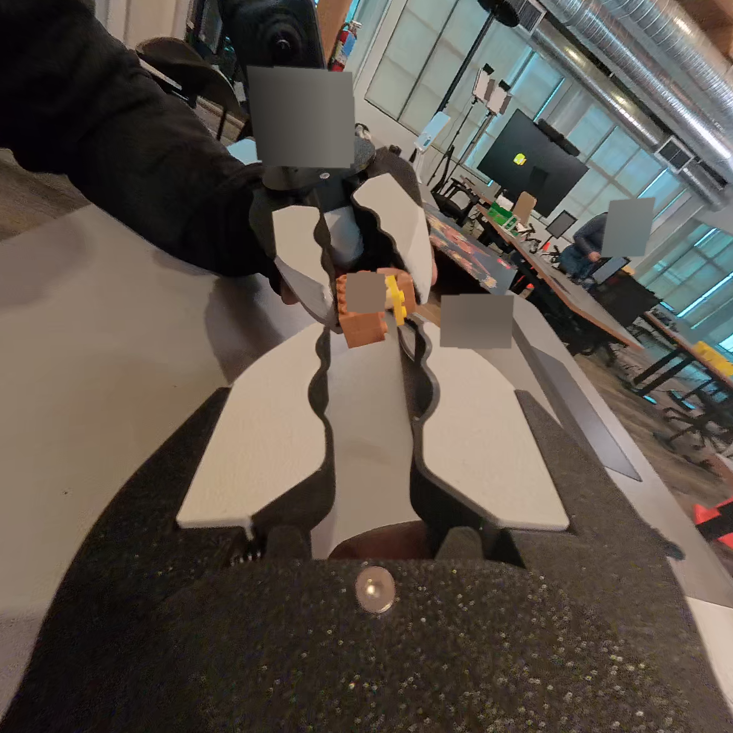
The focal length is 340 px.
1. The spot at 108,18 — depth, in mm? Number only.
2228
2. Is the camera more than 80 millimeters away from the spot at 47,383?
Yes
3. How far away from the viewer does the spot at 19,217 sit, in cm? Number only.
126.9
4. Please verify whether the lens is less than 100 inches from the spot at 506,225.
No
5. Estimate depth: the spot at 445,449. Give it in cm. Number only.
7.7
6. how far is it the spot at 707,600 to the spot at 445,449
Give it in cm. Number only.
47.1
